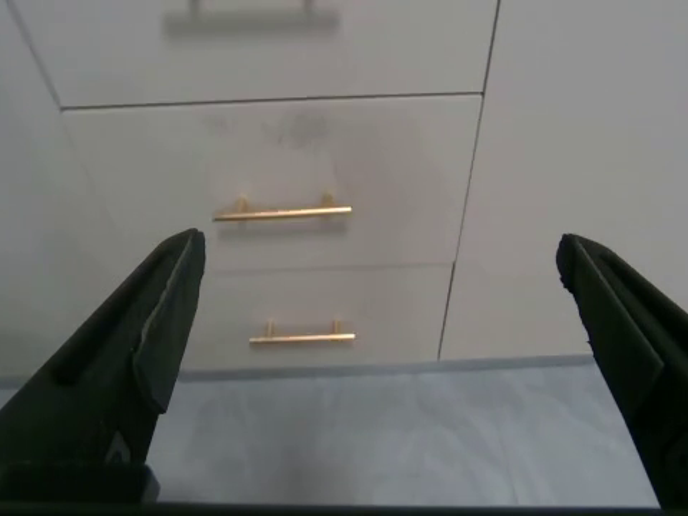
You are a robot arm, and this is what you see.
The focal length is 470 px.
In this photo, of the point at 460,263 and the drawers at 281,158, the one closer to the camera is the drawers at 281,158.
